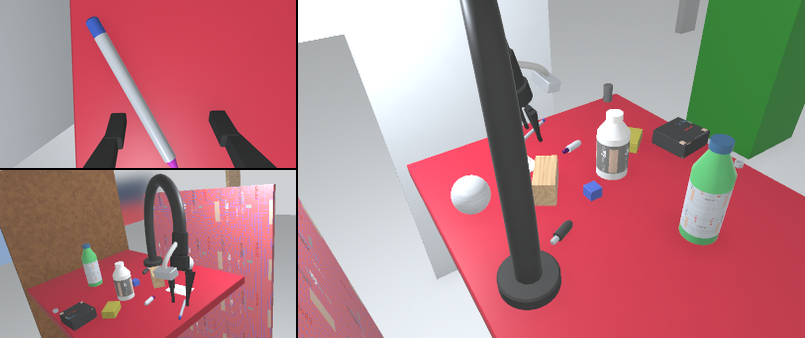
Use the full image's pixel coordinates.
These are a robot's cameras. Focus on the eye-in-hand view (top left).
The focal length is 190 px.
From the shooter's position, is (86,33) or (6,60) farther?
(6,60)

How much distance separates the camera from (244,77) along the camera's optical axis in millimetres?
106

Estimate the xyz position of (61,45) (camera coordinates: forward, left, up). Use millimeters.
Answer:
(723, 329, 147)

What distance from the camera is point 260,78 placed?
10.5 centimetres

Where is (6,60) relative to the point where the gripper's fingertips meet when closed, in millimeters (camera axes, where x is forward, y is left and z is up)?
(374, 372, 79)

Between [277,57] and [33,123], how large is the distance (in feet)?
2.178

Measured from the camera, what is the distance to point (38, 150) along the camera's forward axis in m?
1.037

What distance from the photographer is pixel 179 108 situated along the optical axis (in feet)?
0.371

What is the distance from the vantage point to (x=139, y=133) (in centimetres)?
11.9

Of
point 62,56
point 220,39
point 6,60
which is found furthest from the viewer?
point 62,56

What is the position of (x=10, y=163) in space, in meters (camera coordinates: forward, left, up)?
(0.508, 0.370, -0.213)

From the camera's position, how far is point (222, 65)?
10.6cm

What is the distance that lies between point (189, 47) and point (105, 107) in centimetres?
6.2

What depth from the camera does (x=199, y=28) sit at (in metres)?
0.105

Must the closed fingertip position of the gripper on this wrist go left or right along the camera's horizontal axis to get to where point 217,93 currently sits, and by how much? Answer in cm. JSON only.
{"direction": "right", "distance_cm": 2.9}

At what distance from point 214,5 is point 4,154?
0.604 m

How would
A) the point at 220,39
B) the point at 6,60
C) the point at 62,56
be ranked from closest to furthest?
the point at 220,39, the point at 6,60, the point at 62,56

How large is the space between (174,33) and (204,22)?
1.7 cm

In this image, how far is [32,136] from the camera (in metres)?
0.587

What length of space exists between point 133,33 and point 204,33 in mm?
40

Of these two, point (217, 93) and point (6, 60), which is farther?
point (6, 60)

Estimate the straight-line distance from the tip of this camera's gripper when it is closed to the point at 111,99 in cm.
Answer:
3.6

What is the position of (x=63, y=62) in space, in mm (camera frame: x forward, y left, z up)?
(742, 330, 83)

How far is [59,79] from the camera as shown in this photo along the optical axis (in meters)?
0.719

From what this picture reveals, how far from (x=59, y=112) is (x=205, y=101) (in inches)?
28.70

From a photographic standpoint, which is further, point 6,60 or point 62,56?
point 62,56
